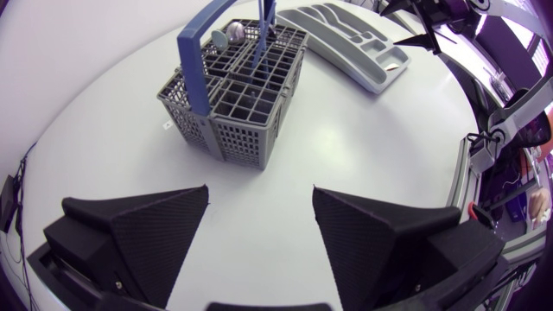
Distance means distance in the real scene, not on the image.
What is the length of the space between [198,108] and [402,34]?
2.933 ft

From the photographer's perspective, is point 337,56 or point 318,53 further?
point 318,53

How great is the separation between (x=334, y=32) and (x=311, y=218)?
44.1cm

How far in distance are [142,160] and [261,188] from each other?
215 millimetres

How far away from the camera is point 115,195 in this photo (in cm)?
25.5

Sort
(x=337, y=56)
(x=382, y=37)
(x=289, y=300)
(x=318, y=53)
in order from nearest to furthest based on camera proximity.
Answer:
(x=289, y=300), (x=337, y=56), (x=318, y=53), (x=382, y=37)

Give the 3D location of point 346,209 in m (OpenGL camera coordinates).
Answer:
(0.030, -0.026, -0.068)

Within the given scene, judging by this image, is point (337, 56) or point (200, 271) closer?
point (200, 271)

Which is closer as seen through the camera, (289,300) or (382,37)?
(289,300)

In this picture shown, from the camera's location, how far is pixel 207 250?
23.0cm

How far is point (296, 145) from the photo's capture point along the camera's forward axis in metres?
0.317

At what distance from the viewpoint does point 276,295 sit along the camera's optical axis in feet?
0.661

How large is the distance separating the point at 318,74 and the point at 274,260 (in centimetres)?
37.1

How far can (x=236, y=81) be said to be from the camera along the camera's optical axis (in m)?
0.217

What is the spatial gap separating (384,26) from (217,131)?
834 millimetres

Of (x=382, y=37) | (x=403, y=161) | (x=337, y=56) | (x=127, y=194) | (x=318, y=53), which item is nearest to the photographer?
(x=127, y=194)

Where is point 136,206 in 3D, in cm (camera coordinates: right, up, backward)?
(-4.2, -2.1, -5.0)

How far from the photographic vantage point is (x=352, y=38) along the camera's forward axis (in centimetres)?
45.8

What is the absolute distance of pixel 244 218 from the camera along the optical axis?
256 millimetres

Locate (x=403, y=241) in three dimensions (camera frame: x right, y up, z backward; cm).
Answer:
(3.4, -2.6, -3.6)

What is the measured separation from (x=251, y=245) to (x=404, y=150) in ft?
1.067

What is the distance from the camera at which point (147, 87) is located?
15.04 inches

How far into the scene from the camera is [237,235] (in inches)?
9.59
